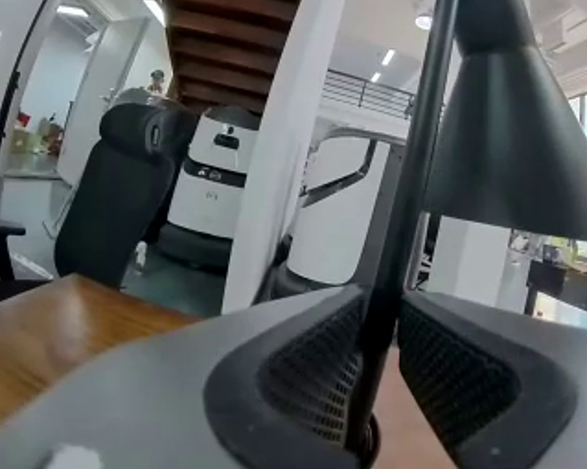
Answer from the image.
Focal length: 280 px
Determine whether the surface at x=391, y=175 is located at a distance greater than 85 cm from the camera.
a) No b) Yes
b

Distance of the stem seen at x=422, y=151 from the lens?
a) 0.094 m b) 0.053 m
a

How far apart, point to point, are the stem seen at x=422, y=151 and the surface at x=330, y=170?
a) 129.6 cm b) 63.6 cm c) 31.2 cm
a

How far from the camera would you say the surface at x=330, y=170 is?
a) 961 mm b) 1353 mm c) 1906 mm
b

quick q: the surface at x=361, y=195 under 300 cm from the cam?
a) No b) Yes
b

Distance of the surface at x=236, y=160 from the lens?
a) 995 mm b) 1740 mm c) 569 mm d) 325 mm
b

